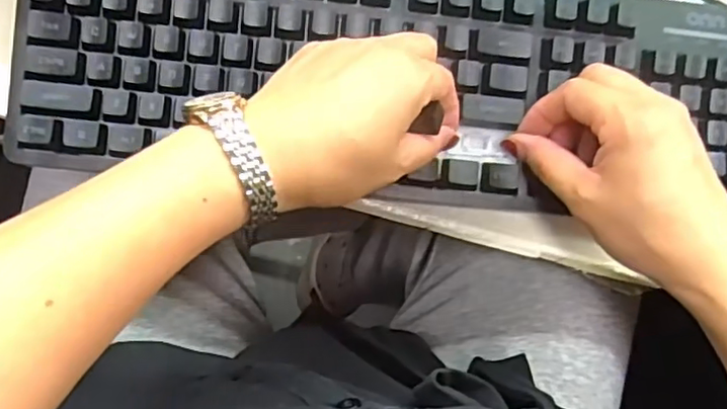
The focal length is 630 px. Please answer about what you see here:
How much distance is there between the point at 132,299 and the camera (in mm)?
256

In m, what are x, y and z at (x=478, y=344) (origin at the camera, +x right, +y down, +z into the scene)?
(0.083, 0.102, 0.459)

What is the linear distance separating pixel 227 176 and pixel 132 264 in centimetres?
5.1

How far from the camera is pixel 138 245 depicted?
24.9cm

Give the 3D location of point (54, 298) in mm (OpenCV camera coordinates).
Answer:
(-115, 35, 234)

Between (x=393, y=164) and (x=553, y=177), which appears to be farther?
(x=553, y=177)

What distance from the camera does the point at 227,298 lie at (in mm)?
504

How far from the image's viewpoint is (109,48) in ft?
1.136

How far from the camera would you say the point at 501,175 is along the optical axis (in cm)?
36.7

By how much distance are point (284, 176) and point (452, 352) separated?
0.808 feet

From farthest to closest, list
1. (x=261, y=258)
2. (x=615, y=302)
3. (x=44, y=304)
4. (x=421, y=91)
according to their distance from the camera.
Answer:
1. (x=261, y=258)
2. (x=615, y=302)
3. (x=421, y=91)
4. (x=44, y=304)

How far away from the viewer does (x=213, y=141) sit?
26.6 cm

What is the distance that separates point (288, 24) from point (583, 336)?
0.291 metres

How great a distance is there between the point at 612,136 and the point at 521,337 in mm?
189

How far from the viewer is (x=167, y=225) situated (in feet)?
0.830

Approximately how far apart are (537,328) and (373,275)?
0.277 metres

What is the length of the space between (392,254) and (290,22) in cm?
34.7

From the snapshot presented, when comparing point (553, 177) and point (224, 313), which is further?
point (224, 313)

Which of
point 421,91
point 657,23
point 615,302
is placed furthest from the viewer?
point 615,302

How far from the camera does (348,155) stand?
285 mm

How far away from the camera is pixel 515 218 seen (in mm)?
399

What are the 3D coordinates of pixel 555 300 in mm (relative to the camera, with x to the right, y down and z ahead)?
(136, 68, 449)

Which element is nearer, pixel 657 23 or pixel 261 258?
pixel 657 23
